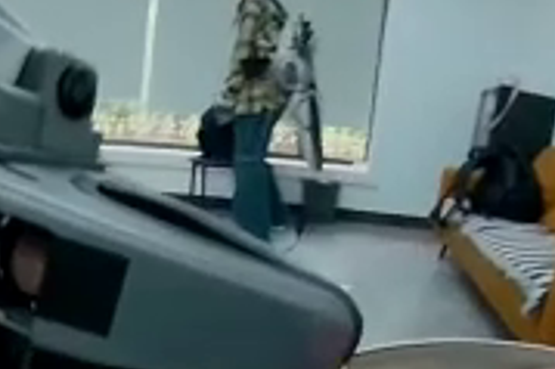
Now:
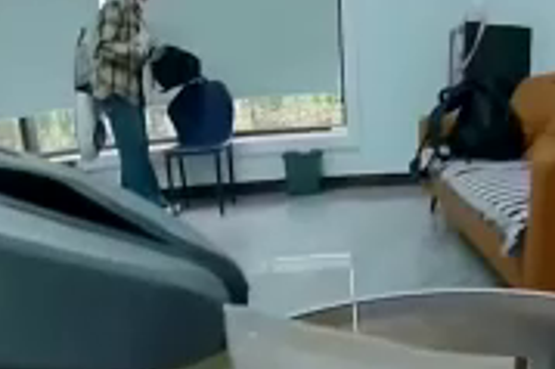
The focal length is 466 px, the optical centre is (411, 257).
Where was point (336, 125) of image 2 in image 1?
[357, 161]
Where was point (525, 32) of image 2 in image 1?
[553, 103]
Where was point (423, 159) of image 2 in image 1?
[443, 209]
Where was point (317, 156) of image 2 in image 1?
[335, 188]
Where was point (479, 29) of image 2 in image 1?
[511, 94]
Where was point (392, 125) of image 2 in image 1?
[413, 169]
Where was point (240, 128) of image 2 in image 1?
[266, 150]
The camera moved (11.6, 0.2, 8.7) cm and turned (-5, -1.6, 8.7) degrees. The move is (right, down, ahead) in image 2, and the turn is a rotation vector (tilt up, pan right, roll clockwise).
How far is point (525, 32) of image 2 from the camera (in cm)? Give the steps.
Match in image 1: (553, 103)
Lens distortion: too large to triangulate
Depth ≈ 261.7 cm
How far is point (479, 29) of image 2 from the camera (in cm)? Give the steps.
Match in image 1: (511, 94)
Lens distortion: too large to triangulate
Depth ≈ 261.6 cm
